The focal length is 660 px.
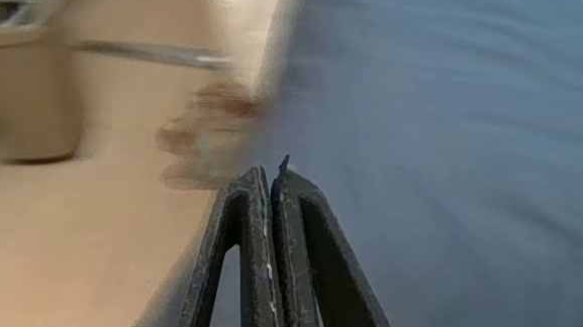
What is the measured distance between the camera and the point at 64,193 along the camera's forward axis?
1281mm

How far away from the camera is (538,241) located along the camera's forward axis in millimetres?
392

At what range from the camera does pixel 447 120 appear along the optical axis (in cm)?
44.7

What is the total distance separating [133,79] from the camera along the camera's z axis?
59.11 inches

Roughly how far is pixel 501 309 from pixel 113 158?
3.559 feet

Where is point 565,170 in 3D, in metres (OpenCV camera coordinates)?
(0.161, 0.005, 0.419)

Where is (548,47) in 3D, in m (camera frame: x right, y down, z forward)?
(0.179, -0.081, 0.503)

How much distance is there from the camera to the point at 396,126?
0.443 metres

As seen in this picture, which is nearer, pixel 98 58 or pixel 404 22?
pixel 404 22

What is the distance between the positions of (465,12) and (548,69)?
83 millimetres

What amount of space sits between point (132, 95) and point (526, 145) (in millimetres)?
1163

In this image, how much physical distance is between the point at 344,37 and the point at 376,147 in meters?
0.123

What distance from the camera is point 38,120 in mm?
1269

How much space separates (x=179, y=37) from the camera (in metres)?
1.630

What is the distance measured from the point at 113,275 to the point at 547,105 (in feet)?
2.900

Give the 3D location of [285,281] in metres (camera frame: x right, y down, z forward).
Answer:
(-0.001, 0.018, 0.103)

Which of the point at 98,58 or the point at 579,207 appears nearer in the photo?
the point at 579,207

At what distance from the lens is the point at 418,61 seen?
490 millimetres

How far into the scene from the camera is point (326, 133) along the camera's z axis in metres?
0.441

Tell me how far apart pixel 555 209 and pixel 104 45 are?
4.530 feet
